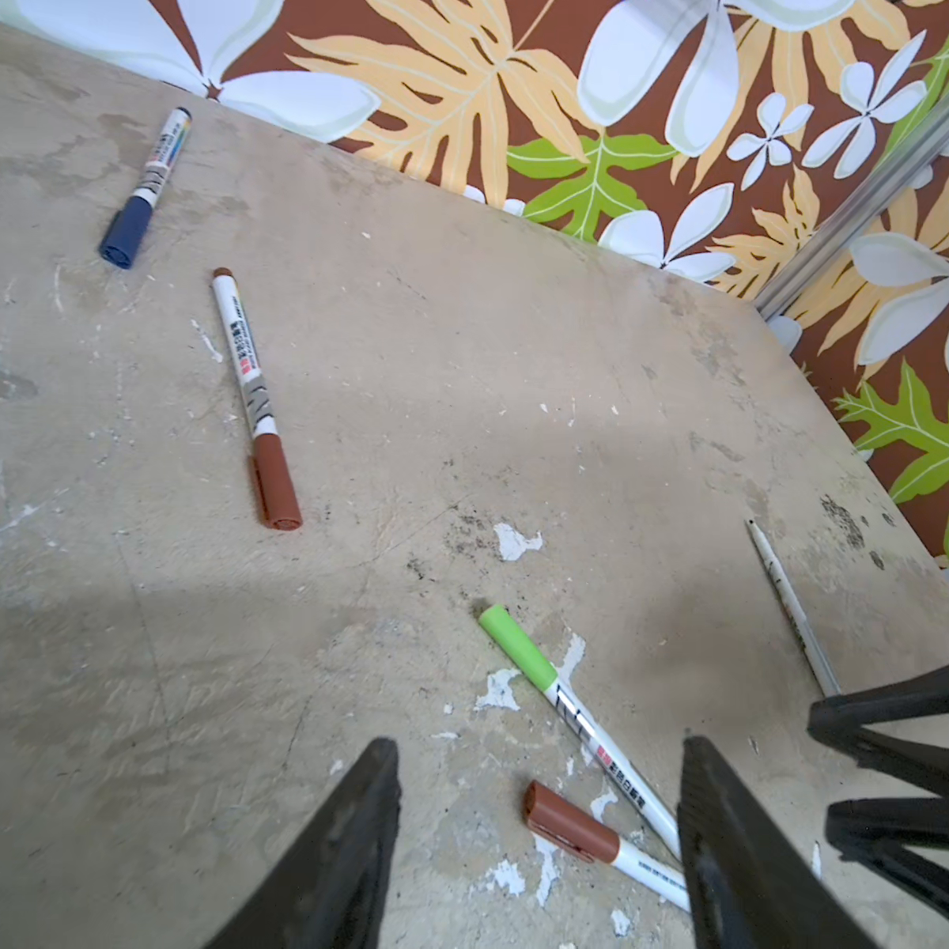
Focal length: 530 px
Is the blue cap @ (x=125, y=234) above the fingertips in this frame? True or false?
True.
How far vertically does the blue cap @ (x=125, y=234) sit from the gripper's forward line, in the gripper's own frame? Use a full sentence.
In the wrist camera image, the vertical offset of the blue cap @ (x=125, y=234) from the gripper's pointing line is 0.068 meters up.
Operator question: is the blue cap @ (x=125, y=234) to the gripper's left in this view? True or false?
True.
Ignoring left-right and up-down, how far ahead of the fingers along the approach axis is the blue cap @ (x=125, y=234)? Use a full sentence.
Counting only the direction the gripper points, the blue cap @ (x=125, y=234) is ahead of the jaw tips by 0.208 meters.
